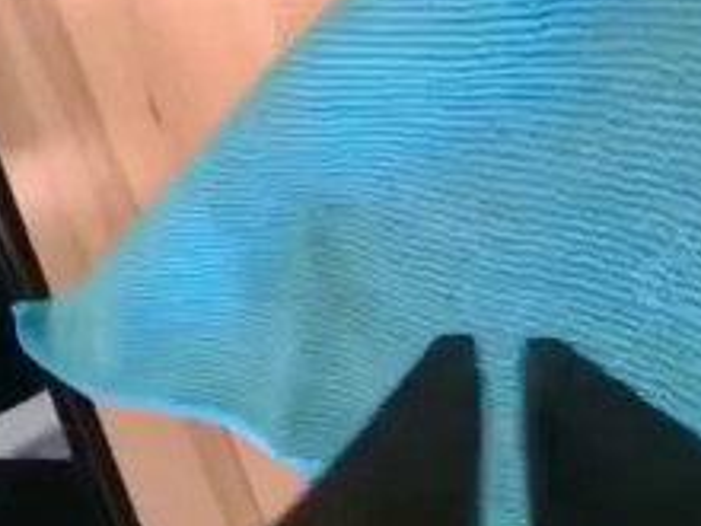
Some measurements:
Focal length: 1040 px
How far is the teal towel near (683, 122) from me, looking through this camera?
A: 13.1 cm
B: 6.0 cm
C: 28.9 cm
Answer:
A: 13.1 cm
How distant is the spot at pixel (317, 393) from the teal towel near (683, 122)?
A: 16.2 cm
B: 23.6 cm
C: 11.1 cm
Answer:
C: 11.1 cm
So how far away from us is the spot at pixel (686, 298) in this picture?
A: 13.8 cm
B: 6.5 cm
C: 29.1 cm
Answer:
A: 13.8 cm
Which is at less depth: the spot at pixel (431, 78) or the spot at pixel (645, 457)?
A: the spot at pixel (645, 457)
B: the spot at pixel (431, 78)
Answer:
A: the spot at pixel (645, 457)
Does the spot at pixel (317, 393) or the spot at pixel (616, 486) sit farther from the camera?
A: the spot at pixel (317, 393)
B: the spot at pixel (616, 486)
Answer:
A: the spot at pixel (317, 393)
